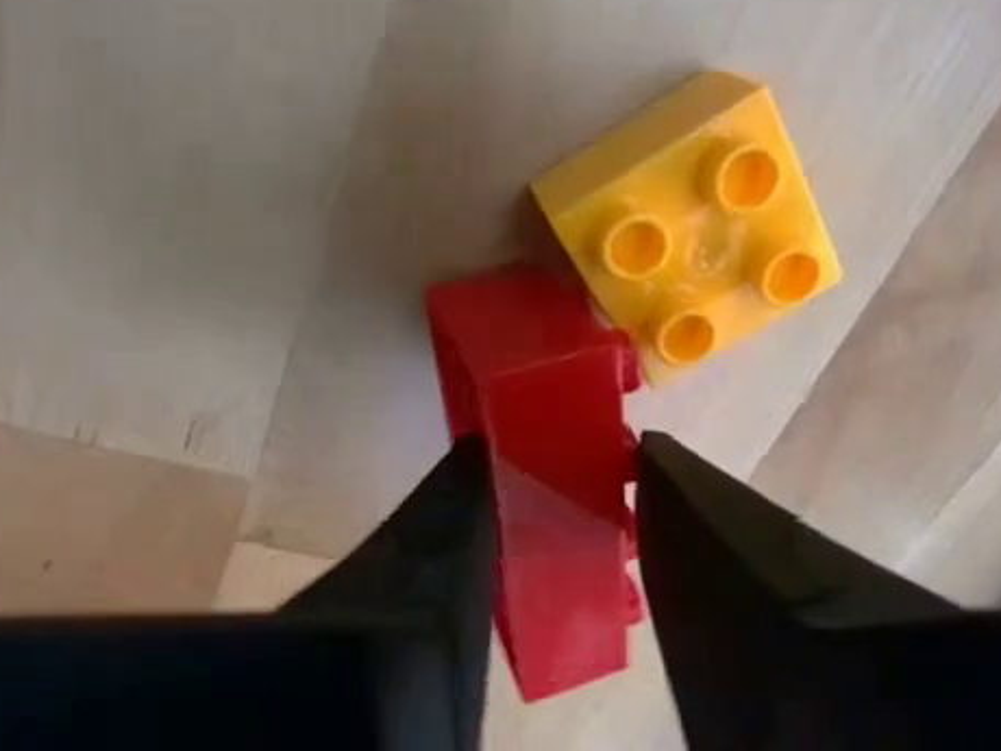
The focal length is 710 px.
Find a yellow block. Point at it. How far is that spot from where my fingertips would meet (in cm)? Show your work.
Where the fingertips would meet: pixel (557, 481), depth ≈ 10.9 cm
Yellow block: pixel (680, 210), depth ≈ 9.5 cm
Forward = object depth − fingertip depth = 9.5 − 10.9 = -1.4 cm
Right of the fingertips ≈ 1.5 cm
Down from the fingertips ≈ -3.9 cm
Straight-line distance = √(forward² + right² + down²) = √((-1.4)² + 1.5² + (-3.9)²) = 4.4 cm
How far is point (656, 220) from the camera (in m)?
0.092
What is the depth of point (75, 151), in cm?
10.0
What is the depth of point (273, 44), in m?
0.096
